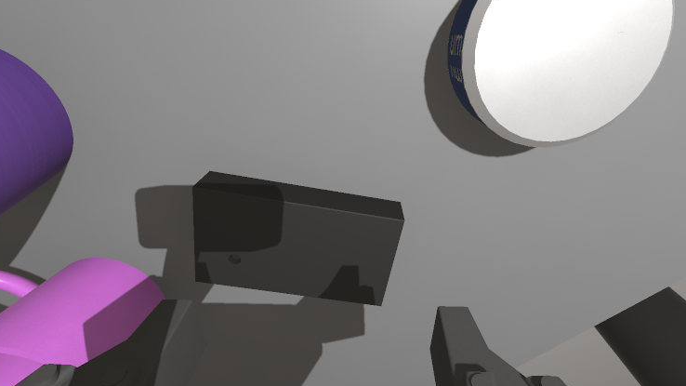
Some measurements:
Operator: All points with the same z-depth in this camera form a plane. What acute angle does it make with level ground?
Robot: around 26 degrees
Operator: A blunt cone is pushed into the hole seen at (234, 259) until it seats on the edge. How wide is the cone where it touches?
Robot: around 0.7 centimeters
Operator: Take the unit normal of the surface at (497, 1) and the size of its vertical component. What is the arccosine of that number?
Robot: around 1 degree
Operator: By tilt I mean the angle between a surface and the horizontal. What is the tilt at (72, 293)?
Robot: around 87 degrees
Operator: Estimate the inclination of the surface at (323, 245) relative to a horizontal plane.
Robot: around 0 degrees
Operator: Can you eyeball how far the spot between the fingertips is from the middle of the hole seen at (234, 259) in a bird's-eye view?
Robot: around 7.1 centimeters
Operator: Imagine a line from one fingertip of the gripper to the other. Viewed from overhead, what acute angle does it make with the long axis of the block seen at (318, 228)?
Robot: around 9 degrees
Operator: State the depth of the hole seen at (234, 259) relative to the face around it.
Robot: around 0.5 centimeters
